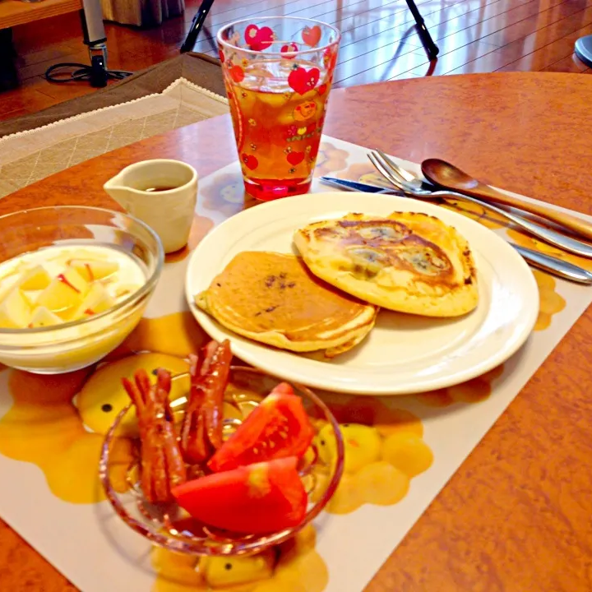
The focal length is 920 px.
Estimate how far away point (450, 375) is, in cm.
53.0
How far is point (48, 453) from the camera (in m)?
0.515
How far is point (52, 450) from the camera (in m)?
0.516
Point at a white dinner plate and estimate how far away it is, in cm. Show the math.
Pixel: (392, 333)
Endpoints: (187, 266), (528, 333)
Size in pixels = √((528 - 187)² + (333 - 266)²) = 348 px
True size ≈ 21.7 cm
Depth = focal length · true size / size in pixels = 920 · 21.7 / 348 = 57.4 cm
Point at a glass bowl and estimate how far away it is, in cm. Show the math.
Pixel: (196, 532)
Endpoints: (119, 515), (339, 430)
Size in pixels = √((339 - 119)² + (515 - 430)²) = 236 px
True size ≈ 12.0 cm
Depth = focal length · true size / size in pixels = 920 · 12.0 / 236 = 46.8 cm
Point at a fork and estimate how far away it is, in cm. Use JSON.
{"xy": [515, 219], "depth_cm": 69.2}
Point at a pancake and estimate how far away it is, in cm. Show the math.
Pixel: (395, 261)
Endpoints: (294, 237), (477, 283)
Size in pixels = √((477 - 294)² + (283 - 237)²) = 189 px
True size ≈ 12.4 cm
Depth = focal length · true size / size in pixels = 920 · 12.4 / 189 = 60.4 cm
